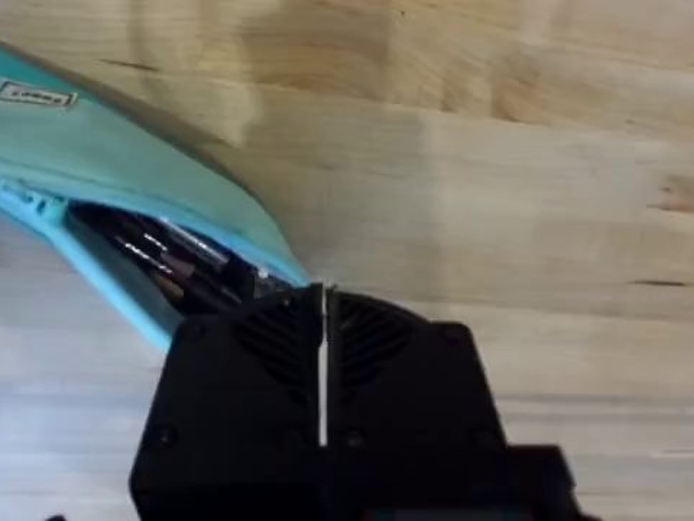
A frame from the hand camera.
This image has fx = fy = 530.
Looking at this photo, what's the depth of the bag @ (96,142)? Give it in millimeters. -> 244 millimeters
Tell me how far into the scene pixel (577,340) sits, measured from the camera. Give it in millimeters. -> 437 millimeters
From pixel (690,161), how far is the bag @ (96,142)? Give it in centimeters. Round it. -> 38 centimeters
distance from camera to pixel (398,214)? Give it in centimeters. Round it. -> 36 centimeters
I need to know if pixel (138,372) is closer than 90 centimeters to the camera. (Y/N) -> Y
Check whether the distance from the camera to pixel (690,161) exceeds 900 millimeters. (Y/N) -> N
